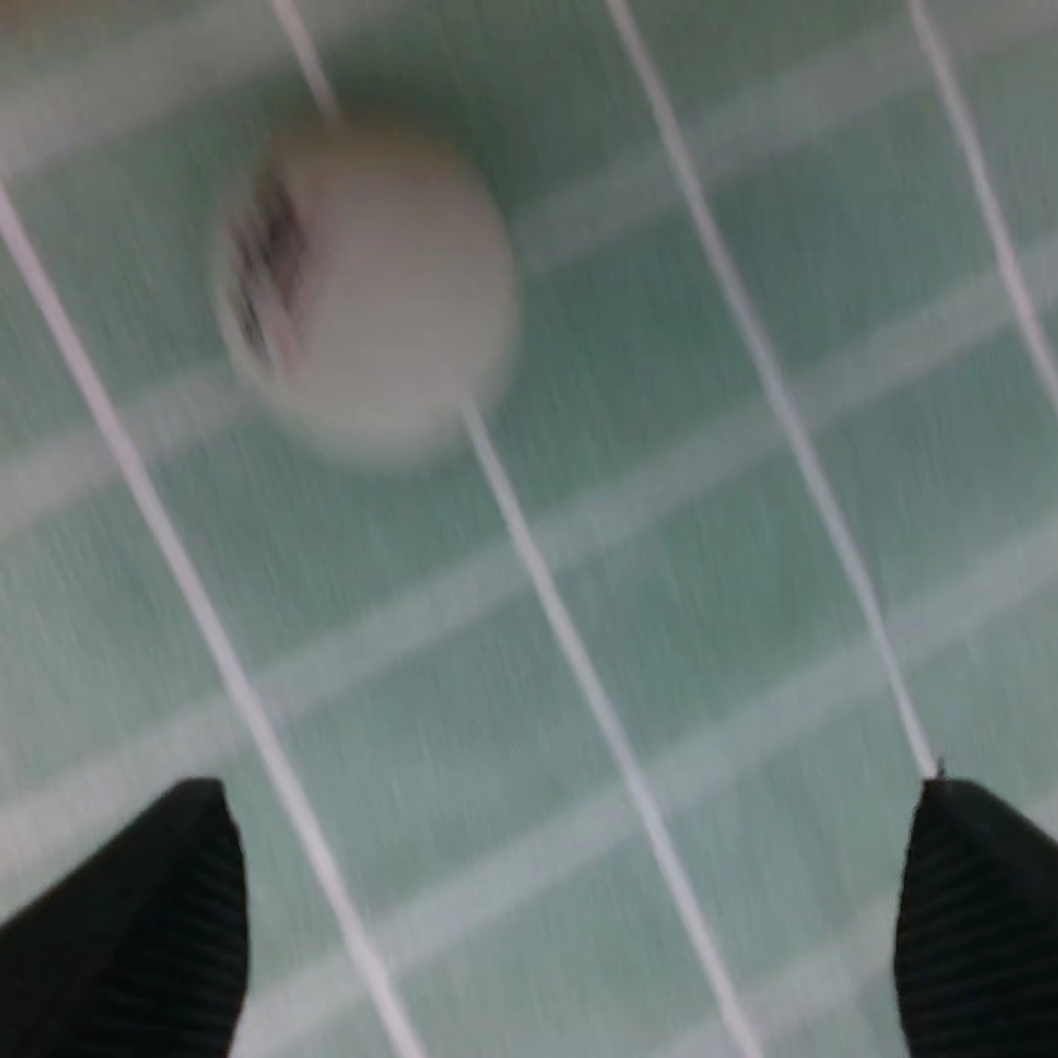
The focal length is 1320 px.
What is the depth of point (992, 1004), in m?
0.10
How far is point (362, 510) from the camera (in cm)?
18.3
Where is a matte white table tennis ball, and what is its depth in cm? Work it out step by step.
Position in the image: (363, 284)
Edge pixels: (364, 125), (364, 466)
Size in pixels = 466 - 125 = 341 px
Real size ~ 4.5 cm
Distance from the camera = focal length * real size / size in pixels = 1320 * 4.5 / 341 = 17.4 cm
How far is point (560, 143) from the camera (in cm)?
18.4
